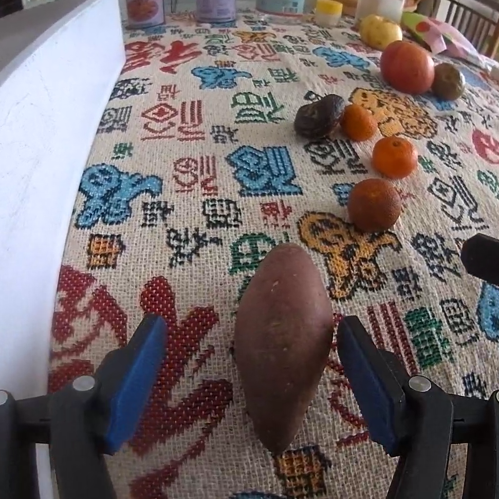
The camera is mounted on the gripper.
Of the brown sweet potato and the patterned tablecloth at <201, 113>, which one is farther from the camera? patterned tablecloth
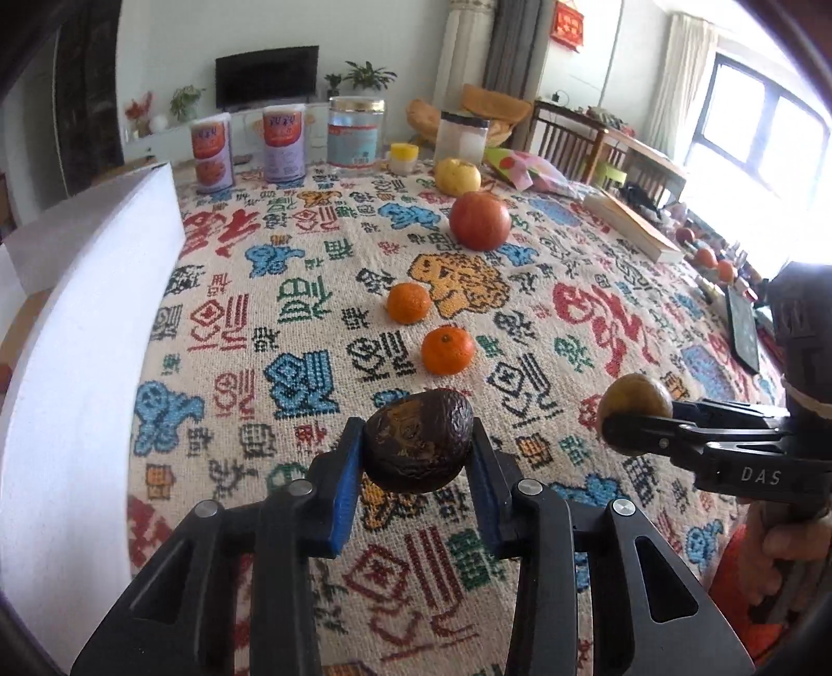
Of the small yellow-lidded pot and the patterned tablecloth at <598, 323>, which one is farther from the camera? small yellow-lidded pot
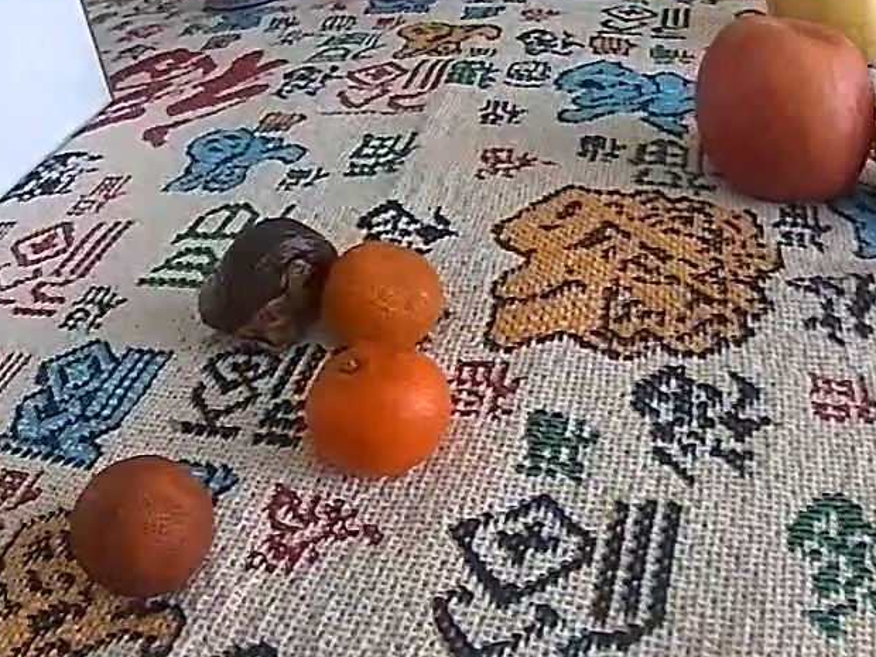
Of the yellow apple at <832, 3> and the dark wrinkled fruit, which one is farther from the camera? yellow apple
